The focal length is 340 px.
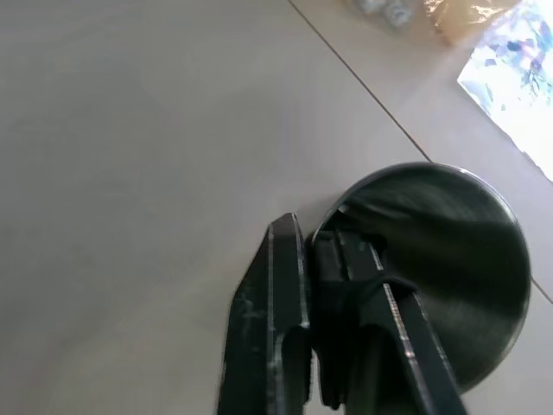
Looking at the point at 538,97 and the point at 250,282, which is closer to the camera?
the point at 250,282

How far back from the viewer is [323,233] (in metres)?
0.083

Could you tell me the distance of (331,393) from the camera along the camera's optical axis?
0.068m

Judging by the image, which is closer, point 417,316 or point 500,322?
point 417,316

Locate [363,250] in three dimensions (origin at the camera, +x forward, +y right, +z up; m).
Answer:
(0.075, 0.020, -0.009)

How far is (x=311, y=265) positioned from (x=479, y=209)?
64 millimetres

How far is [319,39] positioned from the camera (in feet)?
0.684

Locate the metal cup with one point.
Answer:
(432,267)

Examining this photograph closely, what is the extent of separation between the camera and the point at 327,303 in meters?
0.066

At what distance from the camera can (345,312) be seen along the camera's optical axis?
6.5cm

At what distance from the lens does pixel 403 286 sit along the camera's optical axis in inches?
2.49

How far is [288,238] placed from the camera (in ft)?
0.245

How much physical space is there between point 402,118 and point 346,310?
182 millimetres

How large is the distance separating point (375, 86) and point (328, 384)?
193 millimetres

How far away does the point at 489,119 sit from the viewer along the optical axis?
247 millimetres

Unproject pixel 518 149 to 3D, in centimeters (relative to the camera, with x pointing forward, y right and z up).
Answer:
(25.0, 18.2, 4.3)

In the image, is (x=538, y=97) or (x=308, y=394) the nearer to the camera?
(x=308, y=394)

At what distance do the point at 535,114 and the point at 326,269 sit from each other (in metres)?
0.292
